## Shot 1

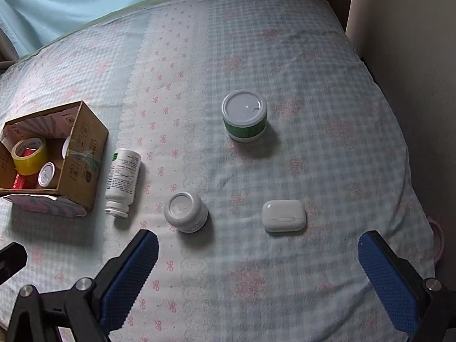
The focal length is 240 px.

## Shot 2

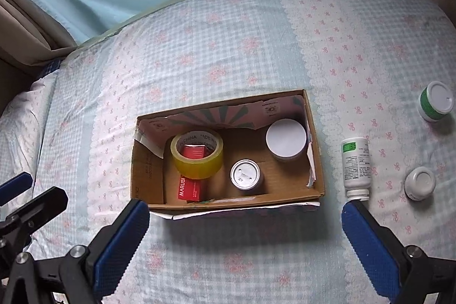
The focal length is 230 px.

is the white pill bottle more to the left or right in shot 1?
left
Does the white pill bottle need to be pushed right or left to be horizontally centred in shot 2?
left
